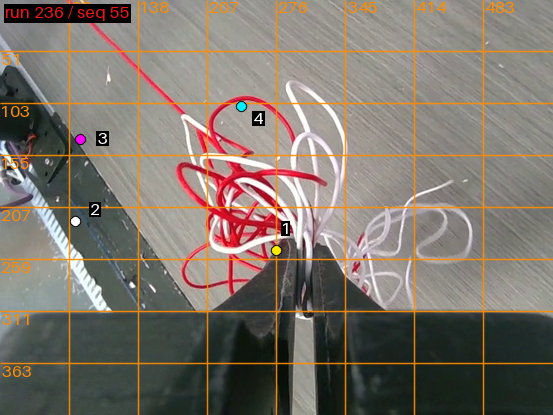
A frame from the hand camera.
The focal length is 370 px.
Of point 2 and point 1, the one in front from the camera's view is point 1.
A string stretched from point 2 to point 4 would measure 29.5cm.
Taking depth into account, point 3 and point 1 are 48.9cm apart.
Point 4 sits 39.4cm from the camera.
